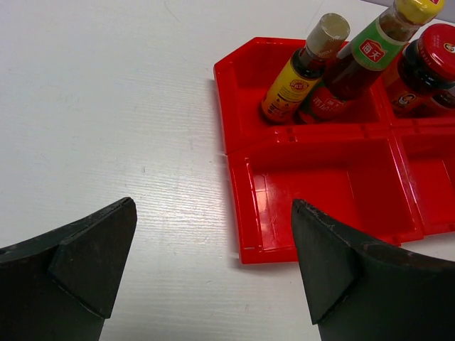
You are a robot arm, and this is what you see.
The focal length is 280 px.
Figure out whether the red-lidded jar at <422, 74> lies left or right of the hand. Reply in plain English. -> Right, as far as I can tell.
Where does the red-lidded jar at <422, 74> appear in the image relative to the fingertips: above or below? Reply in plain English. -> The red-lidded jar at <422, 74> appears above the fingertips in the image.
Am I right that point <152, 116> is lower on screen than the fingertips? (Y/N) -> N.
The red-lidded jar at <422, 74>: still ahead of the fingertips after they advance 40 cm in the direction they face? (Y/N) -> N
